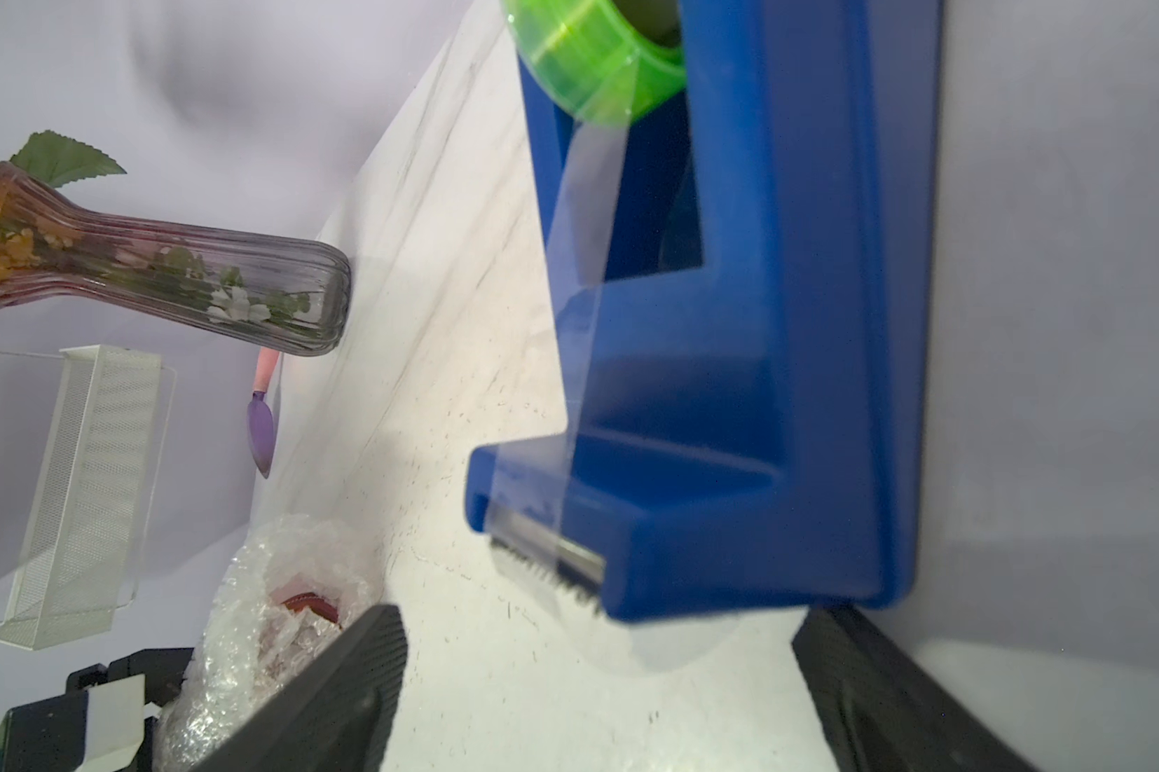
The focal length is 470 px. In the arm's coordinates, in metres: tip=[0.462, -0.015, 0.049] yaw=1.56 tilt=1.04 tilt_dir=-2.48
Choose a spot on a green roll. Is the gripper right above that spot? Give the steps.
Green roll: at (593, 8)
Spot straight below the gripper: (707, 607)
Offset right in the image ≈ 0.035 m, after correcting for the viewing angle (in raw pixels, the point is left of the landing spot)
Offset up in the image ≈ 0.089 m
Image right, in the arm's axes = (cos(yaw), sin(yaw)) = (cos(1.56), sin(1.56)) = (0.011, 1.000)
Image up, in the arm's axes = (-sin(yaw), cos(yaw)) = (-1.000, 0.011)
Move = offset right * image right + offset up * image up = 0.035 * (0.011, 1.000) + 0.089 * (-1.000, 0.011) = (-0.089, 0.036) m
Target = tip + move = (0.462, -0.015) + (-0.089, 0.036) = (0.373, 0.021) m
Distance to move = sqrt((-0.089)^2 + 0.036^2) = 0.096 m
Lined up (within 0.02 m)? 0.096 >= 0.02, so no
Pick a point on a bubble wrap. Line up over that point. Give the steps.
Bubble wrap: at (261, 641)
Spot straight below the gripper: (707, 607)
Offset right in the image ≈ -0.249 m
Offset up in the image ≈ -0.044 m
Image right, in the arm's axes = (cos(yaw), sin(yaw)) = (cos(1.56), sin(1.56)) = (0.011, 1.000)
Image up, in the arm's axes = (-sin(yaw), cos(yaw)) = (-1.000, 0.011)
Move = offset right * image right + offset up * image up = -0.249 * (0.011, 1.000) + (-0.044) * (-1.000, 0.011) = (0.041, -0.249) m
Target = tip + move = (0.462, -0.015) + (0.041, -0.249) = (0.503, -0.264) m
Distance to move = sqrt(0.041^2 + (-0.249)^2) = 0.252 m
Lined up to begin with (within 0.02 m)? 0.252 >= 0.02, so no
